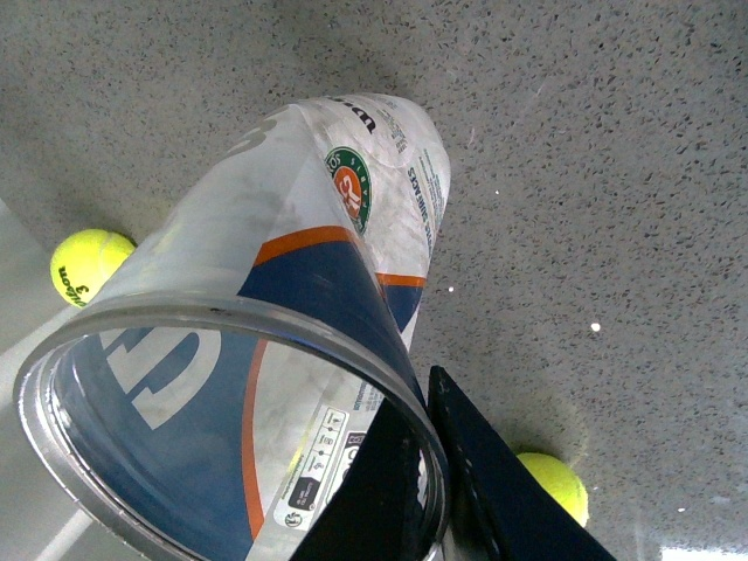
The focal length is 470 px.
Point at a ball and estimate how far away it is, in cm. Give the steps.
Location: (84, 262)
Edges: (59, 291), (109, 232)
Span in the image = √((109 − 59)² + (291 − 232)²) = 77 px
Physical span ≈ 6.0 cm
Depth = focal length × physical span / span in the image = 470 × 6.0 / 77 = 36.6 cm
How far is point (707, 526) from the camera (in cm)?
34.1
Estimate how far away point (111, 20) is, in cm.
29.1
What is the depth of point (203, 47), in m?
0.279
